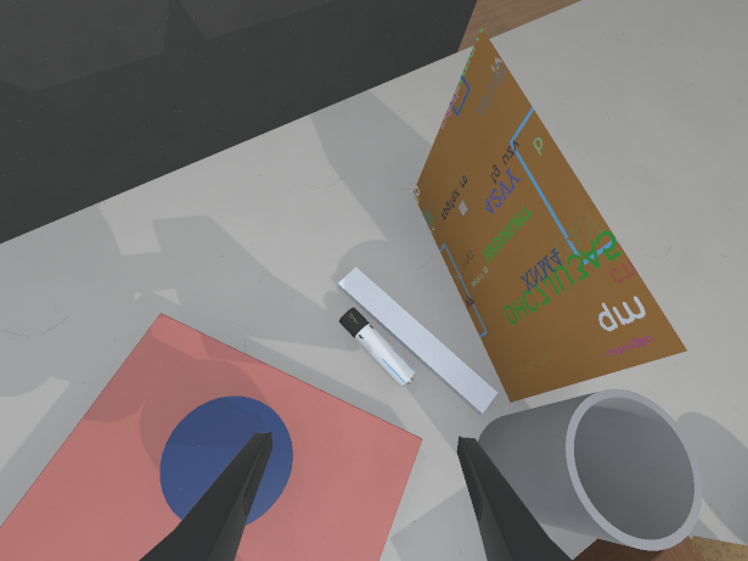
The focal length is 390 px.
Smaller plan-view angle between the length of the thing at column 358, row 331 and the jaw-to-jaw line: 44 degrees
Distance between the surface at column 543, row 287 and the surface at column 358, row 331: 8 centimetres
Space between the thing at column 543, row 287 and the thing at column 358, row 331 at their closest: 4 centimetres
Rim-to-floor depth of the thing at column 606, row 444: 7 centimetres
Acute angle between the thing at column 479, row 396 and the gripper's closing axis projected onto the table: 40 degrees
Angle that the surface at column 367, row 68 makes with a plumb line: 0 degrees
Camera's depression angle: 62 degrees
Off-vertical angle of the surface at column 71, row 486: 90 degrees
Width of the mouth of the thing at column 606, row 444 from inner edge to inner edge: 4 centimetres
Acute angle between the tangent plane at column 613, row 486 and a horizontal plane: 90 degrees
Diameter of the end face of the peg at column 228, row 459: 5 centimetres
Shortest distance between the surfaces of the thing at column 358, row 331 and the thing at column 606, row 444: 4 centimetres
